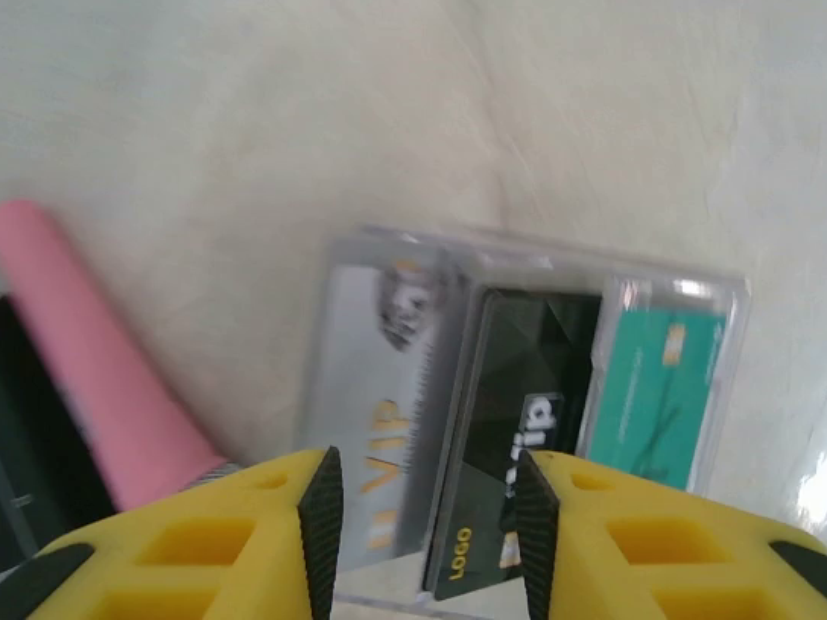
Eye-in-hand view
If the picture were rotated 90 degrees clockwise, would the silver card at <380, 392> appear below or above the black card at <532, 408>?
above
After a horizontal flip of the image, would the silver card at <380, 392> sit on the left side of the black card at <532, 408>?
no
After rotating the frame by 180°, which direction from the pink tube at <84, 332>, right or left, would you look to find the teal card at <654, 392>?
left
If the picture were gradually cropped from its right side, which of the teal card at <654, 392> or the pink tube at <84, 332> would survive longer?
the pink tube
